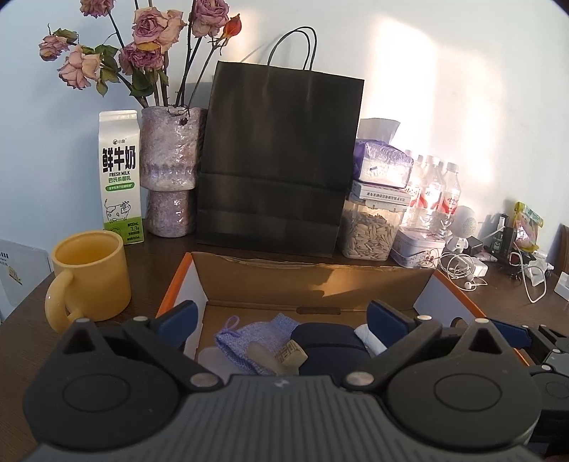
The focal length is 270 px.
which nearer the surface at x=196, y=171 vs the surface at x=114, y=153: the surface at x=114, y=153
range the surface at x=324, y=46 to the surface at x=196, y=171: 366mm
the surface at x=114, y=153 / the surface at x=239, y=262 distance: 277mm
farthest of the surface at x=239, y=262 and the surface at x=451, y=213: the surface at x=451, y=213
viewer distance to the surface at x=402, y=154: 410mm
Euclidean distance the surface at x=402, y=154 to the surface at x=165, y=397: 467mm
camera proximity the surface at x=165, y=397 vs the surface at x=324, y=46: the surface at x=165, y=397
